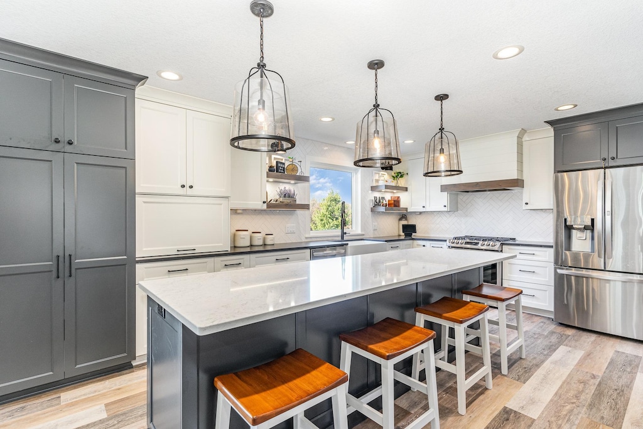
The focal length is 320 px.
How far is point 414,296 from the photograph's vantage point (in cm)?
237

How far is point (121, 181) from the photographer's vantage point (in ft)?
8.60

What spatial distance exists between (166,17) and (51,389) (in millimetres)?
2692

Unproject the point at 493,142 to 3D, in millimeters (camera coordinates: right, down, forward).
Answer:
(2410, -1005, 4504)

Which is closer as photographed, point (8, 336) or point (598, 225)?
point (8, 336)

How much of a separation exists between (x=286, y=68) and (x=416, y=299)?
2.02 m

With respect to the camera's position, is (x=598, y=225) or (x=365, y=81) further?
(x=598, y=225)

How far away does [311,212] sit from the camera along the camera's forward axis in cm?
490

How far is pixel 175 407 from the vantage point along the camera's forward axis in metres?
1.40

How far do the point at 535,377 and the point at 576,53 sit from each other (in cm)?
244

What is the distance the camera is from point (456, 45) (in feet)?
7.09

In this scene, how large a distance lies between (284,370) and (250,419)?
323 mm

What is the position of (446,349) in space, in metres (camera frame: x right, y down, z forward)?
(1.00, 1.09, 2.58)

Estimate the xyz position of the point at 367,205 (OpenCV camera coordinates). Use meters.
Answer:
(0.79, -0.15, 5.57)

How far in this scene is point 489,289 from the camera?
2.84 m

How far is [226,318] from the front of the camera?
1143 millimetres

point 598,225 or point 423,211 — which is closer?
point 598,225

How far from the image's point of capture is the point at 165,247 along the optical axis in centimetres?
293

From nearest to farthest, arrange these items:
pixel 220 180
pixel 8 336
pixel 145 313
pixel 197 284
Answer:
pixel 197 284, pixel 8 336, pixel 145 313, pixel 220 180

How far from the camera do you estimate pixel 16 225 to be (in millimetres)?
2207

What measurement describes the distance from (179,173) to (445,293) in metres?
2.61

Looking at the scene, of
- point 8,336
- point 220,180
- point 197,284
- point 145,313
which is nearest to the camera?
point 197,284

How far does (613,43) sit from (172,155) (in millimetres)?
3450
